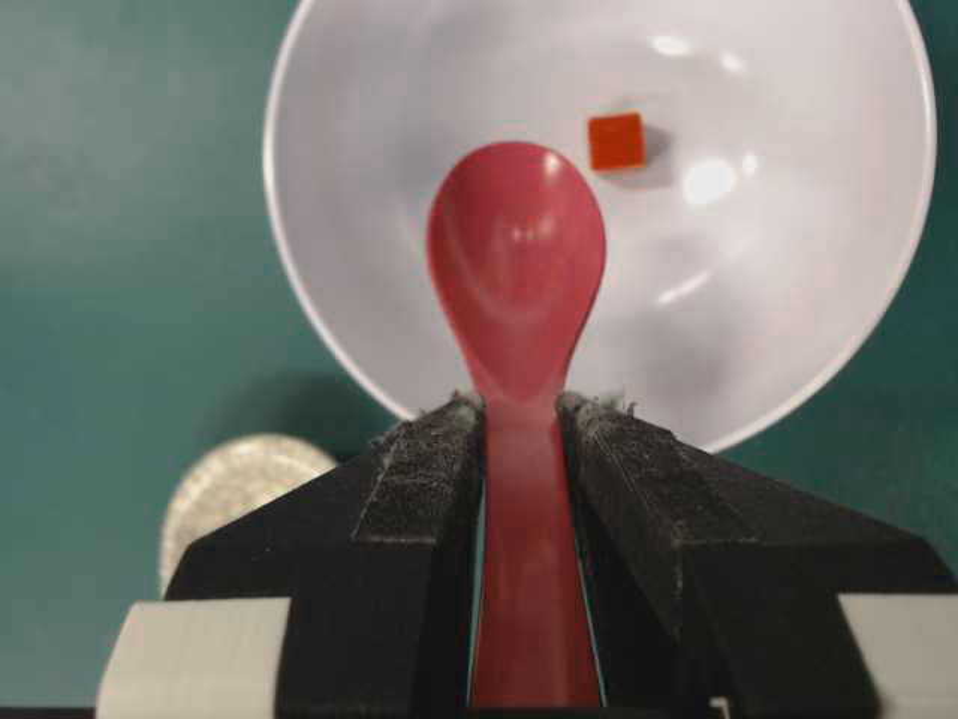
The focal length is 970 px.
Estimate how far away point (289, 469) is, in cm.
27.7
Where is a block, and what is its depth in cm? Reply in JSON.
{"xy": [617, 141], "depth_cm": 26.5}
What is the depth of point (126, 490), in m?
0.309
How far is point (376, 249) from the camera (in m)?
0.256
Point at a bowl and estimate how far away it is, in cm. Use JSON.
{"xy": [779, 270], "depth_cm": 24.7}
